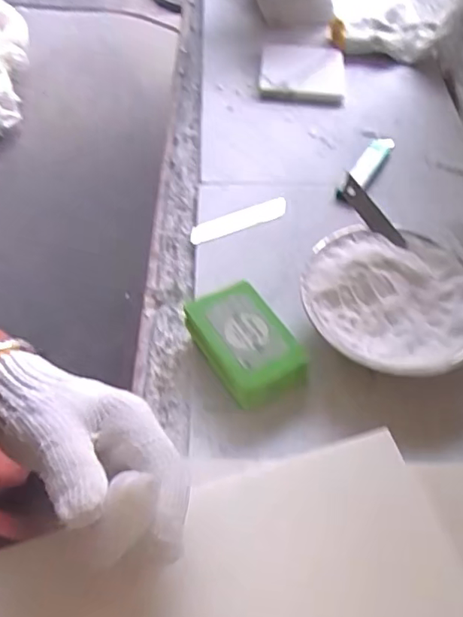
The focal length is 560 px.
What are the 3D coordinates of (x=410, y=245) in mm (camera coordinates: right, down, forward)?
(158, -55, 482)

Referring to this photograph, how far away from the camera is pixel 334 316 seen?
0.431 m

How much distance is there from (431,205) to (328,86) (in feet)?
0.718

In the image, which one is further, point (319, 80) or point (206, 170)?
point (319, 80)

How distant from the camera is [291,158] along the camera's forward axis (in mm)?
611

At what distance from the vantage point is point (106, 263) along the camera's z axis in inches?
81.64

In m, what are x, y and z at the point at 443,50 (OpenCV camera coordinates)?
(0.273, -0.329, 0.714)

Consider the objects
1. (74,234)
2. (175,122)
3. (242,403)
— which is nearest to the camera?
(242,403)

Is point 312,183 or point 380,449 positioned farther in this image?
point 312,183

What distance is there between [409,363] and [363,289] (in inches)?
2.93

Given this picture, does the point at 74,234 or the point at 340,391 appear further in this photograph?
the point at 74,234

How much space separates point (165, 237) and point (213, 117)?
0.622 ft

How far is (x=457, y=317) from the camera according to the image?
1.441ft

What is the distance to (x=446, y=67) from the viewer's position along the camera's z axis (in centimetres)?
71.0

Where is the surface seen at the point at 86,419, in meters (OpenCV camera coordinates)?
(-0.078, 0.061, 0.309)

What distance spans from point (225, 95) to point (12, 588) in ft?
1.859

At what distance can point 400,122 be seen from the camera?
65.2cm

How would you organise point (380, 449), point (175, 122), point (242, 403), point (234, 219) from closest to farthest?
point (380, 449) < point (242, 403) < point (234, 219) < point (175, 122)

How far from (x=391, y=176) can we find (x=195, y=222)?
8.63 inches

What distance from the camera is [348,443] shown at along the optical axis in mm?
382

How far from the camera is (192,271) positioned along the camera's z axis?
51.6cm

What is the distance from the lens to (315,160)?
60.9 cm

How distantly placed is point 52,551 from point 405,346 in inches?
11.27
